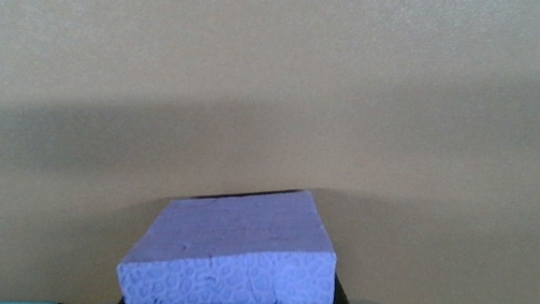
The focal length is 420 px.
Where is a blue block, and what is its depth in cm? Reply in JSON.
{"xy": [228, 278], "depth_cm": 11.7}
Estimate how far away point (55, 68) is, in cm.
17.9
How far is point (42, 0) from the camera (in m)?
0.175
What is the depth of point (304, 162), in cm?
18.3
